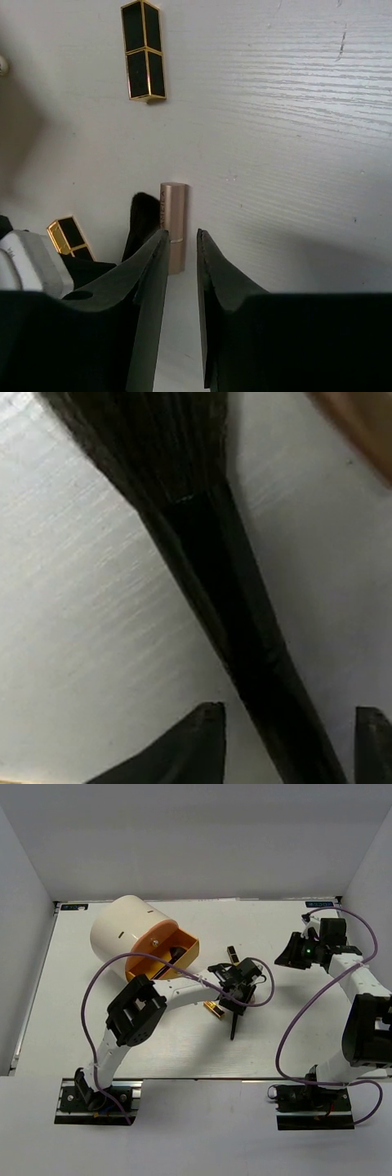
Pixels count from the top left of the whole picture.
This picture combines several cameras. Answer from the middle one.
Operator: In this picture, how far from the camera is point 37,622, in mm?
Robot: Around 148 mm.
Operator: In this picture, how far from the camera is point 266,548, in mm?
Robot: Around 140 mm.
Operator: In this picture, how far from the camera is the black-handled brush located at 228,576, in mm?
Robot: Around 134 mm.
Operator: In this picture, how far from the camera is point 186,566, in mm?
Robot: Around 135 mm.
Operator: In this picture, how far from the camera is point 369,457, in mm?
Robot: Around 118 mm.
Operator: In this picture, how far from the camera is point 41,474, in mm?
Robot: Around 137 mm.
